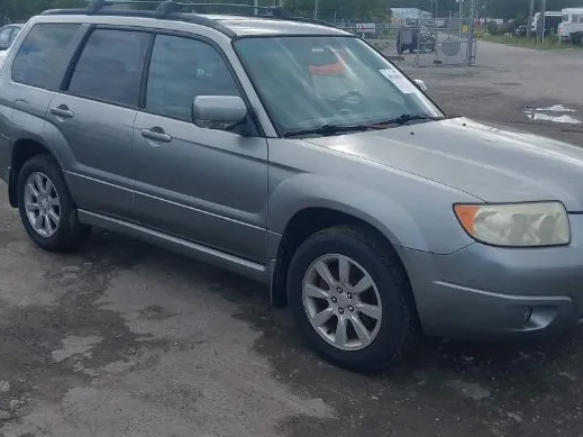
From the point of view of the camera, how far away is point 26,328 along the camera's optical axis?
195 inches

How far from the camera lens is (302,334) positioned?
465 centimetres

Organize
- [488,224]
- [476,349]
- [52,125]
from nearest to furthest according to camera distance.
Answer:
[488,224]
[476,349]
[52,125]

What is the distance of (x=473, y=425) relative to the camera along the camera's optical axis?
13.0 feet

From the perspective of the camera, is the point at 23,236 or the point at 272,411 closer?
the point at 272,411

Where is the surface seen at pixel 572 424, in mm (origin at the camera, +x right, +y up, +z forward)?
(1325, -971, 3988)

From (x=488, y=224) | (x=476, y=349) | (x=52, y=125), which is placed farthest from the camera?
(x=52, y=125)

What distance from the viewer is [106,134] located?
557cm

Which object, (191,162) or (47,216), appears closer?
(191,162)

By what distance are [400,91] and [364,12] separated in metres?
59.0

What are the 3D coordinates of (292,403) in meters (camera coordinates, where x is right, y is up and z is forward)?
(0.00, -0.91, 4.10)

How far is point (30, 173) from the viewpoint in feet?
20.8

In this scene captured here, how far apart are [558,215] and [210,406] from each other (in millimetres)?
1938

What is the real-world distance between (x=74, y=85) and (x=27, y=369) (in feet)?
7.80

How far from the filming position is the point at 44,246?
637cm

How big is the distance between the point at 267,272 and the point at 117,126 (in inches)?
62.2

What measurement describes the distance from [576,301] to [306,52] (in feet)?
7.61

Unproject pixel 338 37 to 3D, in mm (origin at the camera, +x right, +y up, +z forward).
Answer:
(326, 1255, 5707)

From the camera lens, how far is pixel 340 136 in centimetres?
468

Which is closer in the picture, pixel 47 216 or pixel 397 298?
pixel 397 298

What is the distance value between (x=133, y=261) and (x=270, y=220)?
6.43 feet

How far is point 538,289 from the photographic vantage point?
3.94m

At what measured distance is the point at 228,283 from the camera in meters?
5.78
